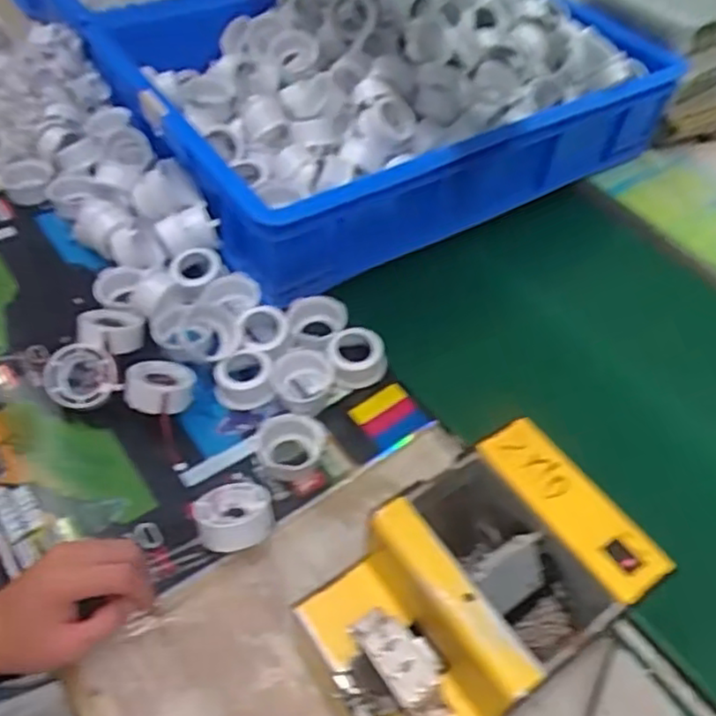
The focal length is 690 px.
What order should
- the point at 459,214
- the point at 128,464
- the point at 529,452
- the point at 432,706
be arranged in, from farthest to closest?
the point at 459,214 > the point at 128,464 > the point at 529,452 > the point at 432,706

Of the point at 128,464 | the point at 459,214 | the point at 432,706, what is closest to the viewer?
the point at 432,706

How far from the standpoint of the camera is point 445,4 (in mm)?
849

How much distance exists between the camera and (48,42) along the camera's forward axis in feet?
2.916

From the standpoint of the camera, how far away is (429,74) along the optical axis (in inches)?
29.56

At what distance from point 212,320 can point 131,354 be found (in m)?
0.079

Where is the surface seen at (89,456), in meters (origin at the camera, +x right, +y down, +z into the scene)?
(-0.222, 0.081, 0.573)

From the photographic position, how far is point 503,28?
2.807ft

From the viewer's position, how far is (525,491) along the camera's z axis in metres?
0.416

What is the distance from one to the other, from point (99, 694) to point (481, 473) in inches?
11.55

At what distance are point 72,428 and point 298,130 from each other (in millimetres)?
379

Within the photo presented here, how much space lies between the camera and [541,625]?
438 mm

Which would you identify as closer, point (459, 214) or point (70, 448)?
point (70, 448)

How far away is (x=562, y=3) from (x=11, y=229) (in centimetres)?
72.8

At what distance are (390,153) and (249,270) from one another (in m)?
0.189

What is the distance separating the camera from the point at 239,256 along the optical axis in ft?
2.319

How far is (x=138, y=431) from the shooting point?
1.972 feet

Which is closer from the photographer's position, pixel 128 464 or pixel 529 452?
pixel 529 452

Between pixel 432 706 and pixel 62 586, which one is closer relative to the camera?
pixel 432 706

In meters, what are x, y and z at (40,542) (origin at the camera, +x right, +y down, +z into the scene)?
(-0.240, 0.139, 0.521)

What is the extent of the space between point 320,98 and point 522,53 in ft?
0.862

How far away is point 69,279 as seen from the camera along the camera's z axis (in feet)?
2.295

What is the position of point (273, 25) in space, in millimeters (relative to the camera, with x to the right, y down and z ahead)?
(-103, -407, 845)
